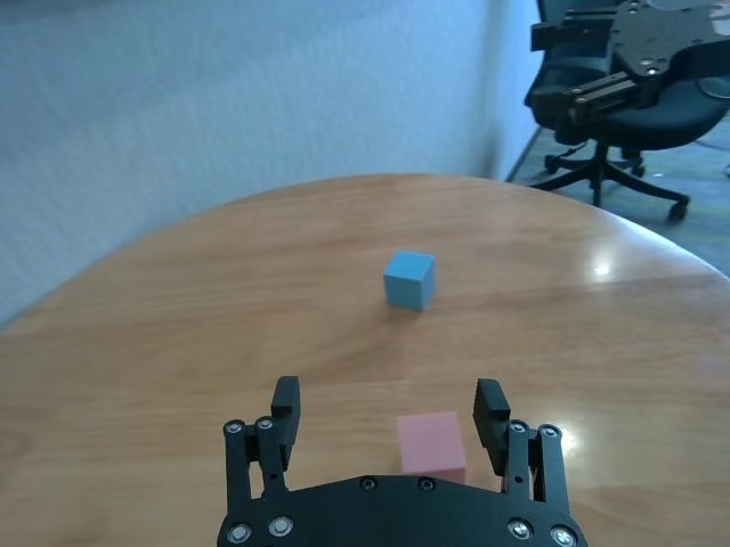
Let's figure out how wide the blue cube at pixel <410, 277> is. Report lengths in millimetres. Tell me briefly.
38 millimeters or so.
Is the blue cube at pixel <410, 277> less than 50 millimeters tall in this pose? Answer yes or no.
Yes
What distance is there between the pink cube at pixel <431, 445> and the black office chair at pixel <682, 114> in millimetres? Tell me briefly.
~1546 millimeters
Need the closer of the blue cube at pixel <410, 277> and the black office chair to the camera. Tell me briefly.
The blue cube, I think.
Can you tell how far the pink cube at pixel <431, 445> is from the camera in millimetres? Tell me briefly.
Roughly 214 millimeters from the viewpoint.
